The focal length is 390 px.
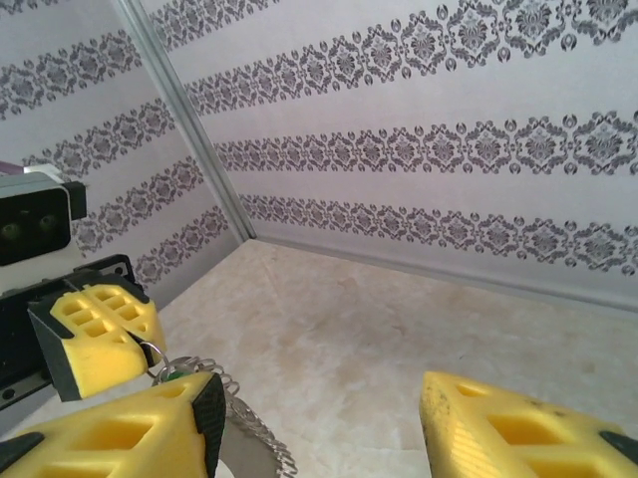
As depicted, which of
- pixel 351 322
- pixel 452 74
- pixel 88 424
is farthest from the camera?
pixel 351 322

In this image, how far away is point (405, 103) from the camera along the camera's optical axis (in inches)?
20.54

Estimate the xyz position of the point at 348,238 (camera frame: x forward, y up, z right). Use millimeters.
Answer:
(773, 9, 57)

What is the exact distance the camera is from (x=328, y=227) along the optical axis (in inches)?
31.40

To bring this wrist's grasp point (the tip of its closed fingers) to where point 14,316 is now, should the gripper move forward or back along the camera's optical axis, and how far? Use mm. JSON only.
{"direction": "forward", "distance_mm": 123}

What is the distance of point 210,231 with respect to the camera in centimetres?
95.6

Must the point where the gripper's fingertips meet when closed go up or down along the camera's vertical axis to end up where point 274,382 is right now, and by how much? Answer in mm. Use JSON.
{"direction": "down", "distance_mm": 165}

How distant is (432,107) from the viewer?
1.642ft

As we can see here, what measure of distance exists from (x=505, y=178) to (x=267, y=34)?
413 mm

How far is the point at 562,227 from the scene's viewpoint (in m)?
0.48

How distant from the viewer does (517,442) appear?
0.07 meters

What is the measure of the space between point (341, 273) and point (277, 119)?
0.986 feet

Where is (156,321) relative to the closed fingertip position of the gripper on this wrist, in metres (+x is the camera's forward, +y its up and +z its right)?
(0.126, -0.009, -0.092)

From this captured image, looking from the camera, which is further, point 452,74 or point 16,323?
point 452,74

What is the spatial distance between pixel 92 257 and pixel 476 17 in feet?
2.51

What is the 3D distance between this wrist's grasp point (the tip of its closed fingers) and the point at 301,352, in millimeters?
517

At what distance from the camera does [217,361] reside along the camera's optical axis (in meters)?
0.64

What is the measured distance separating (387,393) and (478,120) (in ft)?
1.15

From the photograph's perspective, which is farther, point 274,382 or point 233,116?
point 233,116

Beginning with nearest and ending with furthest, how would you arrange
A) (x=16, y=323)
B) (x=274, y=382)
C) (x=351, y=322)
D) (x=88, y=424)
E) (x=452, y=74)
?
(x=88, y=424) → (x=16, y=323) → (x=452, y=74) → (x=274, y=382) → (x=351, y=322)

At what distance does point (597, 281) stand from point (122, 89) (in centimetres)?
87.0

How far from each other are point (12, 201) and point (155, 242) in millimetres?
688

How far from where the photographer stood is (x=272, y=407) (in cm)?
52.4

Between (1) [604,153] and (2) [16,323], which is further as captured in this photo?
(1) [604,153]

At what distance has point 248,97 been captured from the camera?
717 mm

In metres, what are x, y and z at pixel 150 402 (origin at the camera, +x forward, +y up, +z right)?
(0.075, -0.031, -0.033)

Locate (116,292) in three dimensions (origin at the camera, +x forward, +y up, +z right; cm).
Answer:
(23.1, -2.9, -12.0)
